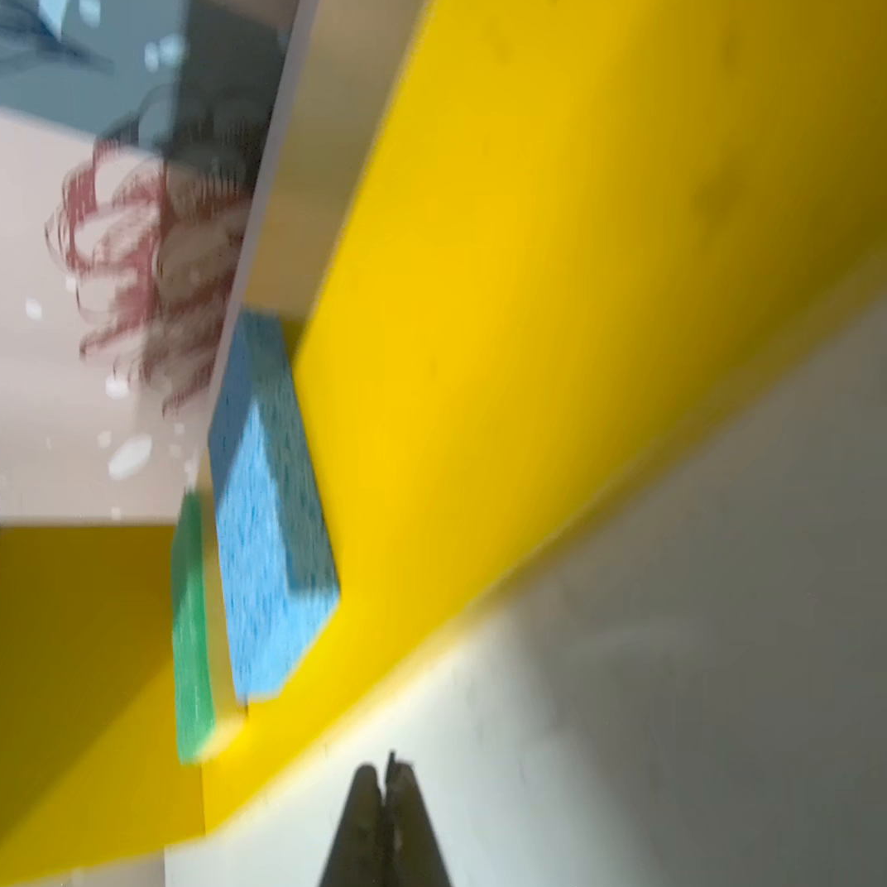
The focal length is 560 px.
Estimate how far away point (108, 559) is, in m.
0.380
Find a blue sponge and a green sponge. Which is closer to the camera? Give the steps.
Blue sponge: at (277, 564), depth ≈ 16.4 cm
Green sponge: at (211, 716), depth ≈ 24.6 cm
Comparison: 16.4 < 24.6
Closer: blue sponge
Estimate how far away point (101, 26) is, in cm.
28.8
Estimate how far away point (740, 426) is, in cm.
7.6
